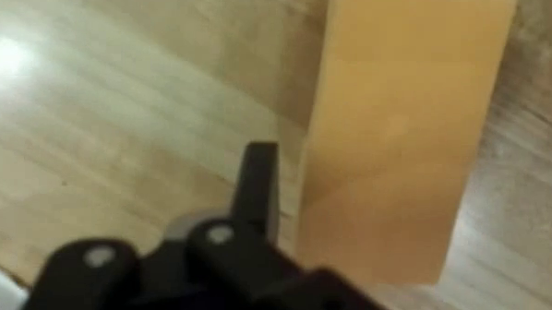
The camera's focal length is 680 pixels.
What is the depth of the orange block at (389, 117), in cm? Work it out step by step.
Physical size ~ 3.7 cm
Edge pixels: (314, 105), (480, 133)
Size in pixels = sqrt((480 - 314)**2 + (133 - 105)**2) = 168 px
Depth = focal length * physical size / size in pixels = 680 * 3.7 / 168 = 15.0 cm
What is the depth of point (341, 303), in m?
0.091
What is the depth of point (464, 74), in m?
0.143
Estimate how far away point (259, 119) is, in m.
0.188
